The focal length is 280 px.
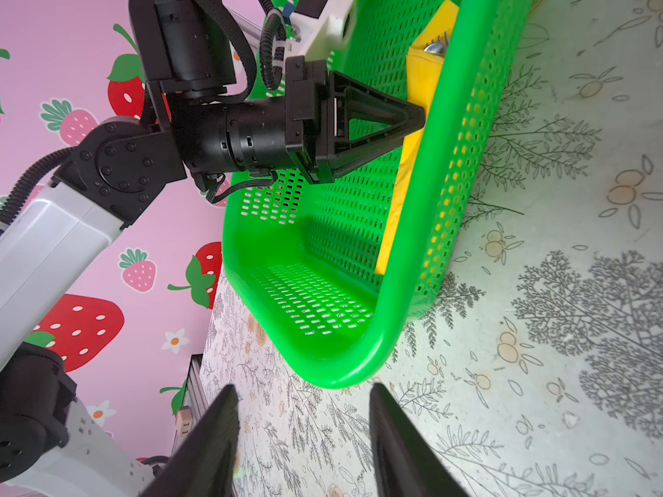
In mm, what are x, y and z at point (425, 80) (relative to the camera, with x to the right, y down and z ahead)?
(70, -119, 217)

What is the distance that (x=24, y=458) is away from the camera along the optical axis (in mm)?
211

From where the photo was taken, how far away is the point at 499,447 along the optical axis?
7.07 inches

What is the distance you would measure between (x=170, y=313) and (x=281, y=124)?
1.945ft

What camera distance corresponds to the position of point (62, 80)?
42.7 cm

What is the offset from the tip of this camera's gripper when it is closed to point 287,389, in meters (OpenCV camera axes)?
(-0.047, 0.119, 0.258)

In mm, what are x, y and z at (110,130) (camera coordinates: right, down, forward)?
(-152, -76, 175)

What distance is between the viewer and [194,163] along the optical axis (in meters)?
0.220

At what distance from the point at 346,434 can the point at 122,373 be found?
0.597m

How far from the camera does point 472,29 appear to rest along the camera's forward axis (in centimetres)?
11.6

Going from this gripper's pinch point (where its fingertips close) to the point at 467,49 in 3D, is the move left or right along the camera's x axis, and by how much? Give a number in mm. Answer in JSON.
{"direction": "right", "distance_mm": 65}

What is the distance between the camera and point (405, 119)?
0.218 metres

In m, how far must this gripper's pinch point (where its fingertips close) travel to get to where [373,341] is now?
0.054

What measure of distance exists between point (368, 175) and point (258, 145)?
0.116m

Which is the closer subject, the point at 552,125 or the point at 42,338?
the point at 552,125

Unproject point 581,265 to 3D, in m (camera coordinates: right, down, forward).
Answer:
(0.131, 0.008, 0.162)

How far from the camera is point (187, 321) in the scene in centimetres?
65.5

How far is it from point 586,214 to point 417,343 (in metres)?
0.128

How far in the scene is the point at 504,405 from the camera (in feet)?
0.590

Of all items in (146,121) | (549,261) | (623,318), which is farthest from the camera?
(146,121)

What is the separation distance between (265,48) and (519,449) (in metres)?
0.301

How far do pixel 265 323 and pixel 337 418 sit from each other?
136 mm

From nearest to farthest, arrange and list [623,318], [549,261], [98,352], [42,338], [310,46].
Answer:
[623,318] → [549,261] → [310,46] → [42,338] → [98,352]

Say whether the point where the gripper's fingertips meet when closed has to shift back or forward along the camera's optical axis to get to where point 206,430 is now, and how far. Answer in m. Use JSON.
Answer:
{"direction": "back", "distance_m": 0.025}

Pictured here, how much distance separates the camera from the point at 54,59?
0.415 metres

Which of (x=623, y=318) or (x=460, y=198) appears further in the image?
(x=460, y=198)

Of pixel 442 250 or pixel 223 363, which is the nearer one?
pixel 442 250
